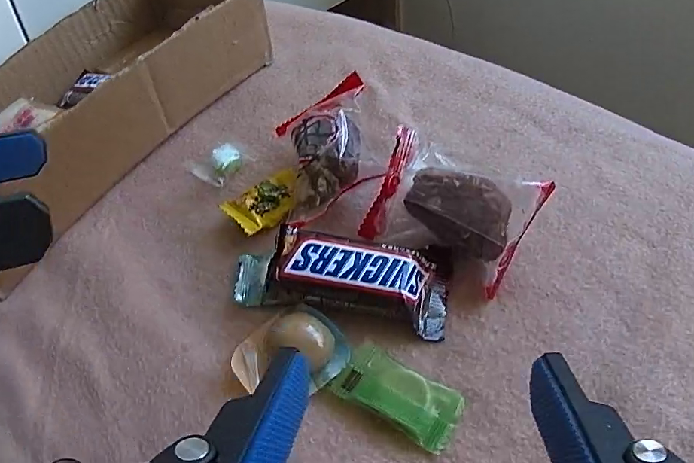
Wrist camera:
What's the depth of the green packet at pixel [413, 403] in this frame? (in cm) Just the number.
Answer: 16.2
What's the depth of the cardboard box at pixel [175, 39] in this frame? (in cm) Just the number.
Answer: 22.1
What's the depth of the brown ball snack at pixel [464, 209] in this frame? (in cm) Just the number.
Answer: 18.5
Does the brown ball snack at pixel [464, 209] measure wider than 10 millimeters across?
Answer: yes
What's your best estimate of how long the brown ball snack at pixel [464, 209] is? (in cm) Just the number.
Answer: 4.5
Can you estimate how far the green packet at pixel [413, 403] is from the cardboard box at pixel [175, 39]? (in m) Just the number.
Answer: 0.228
